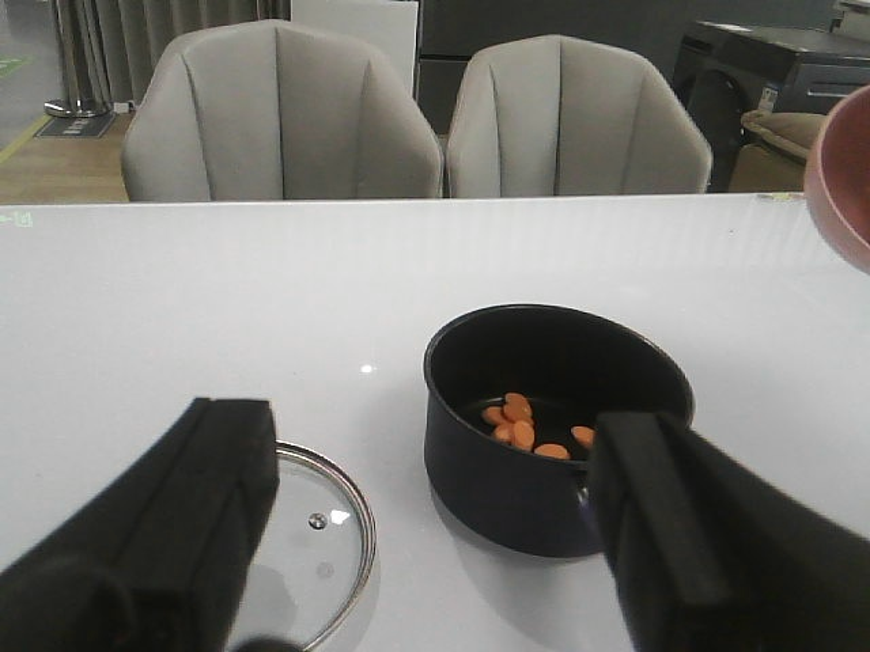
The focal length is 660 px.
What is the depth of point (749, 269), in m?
0.788
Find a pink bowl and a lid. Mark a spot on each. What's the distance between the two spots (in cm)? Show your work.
Pink bowl: pixel (838, 163), depth ~ 42.1 cm
Lid: pixel (313, 563), depth ~ 39.7 cm
Offset across the image ~ 40.4 cm
Depth offset = 42.1 - 39.7 = 2.4 cm
Total distance = sqrt(offset across the image**2 + depth offset**2) = sqrt(40.4**2 + 2.4**2) = 40.5 cm
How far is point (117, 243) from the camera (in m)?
0.726
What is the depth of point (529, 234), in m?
0.838
